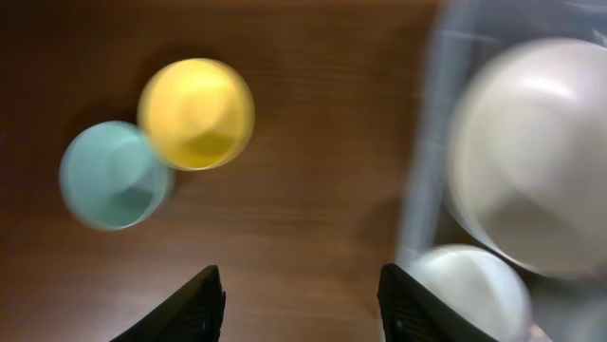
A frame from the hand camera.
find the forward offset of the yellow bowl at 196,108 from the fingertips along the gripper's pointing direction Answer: 0.304 m
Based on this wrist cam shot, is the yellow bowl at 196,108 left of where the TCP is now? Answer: Yes
